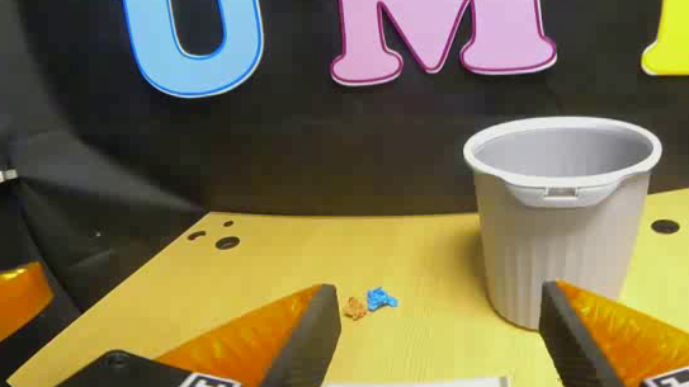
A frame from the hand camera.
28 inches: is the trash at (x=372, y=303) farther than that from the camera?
no
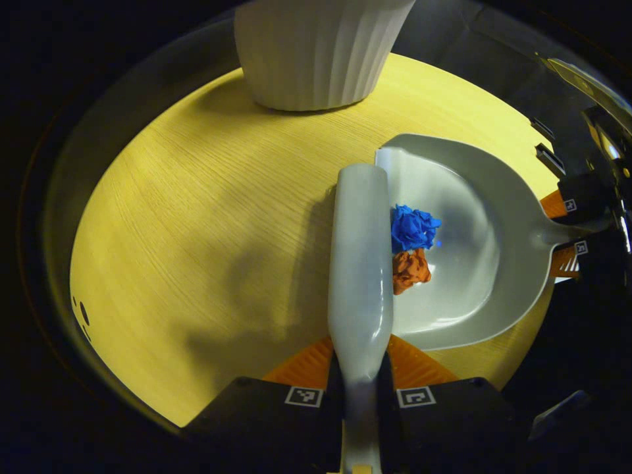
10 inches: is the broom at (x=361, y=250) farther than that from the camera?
no
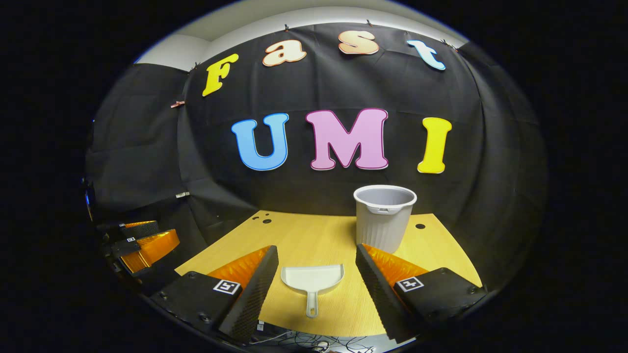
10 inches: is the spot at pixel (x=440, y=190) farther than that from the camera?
yes
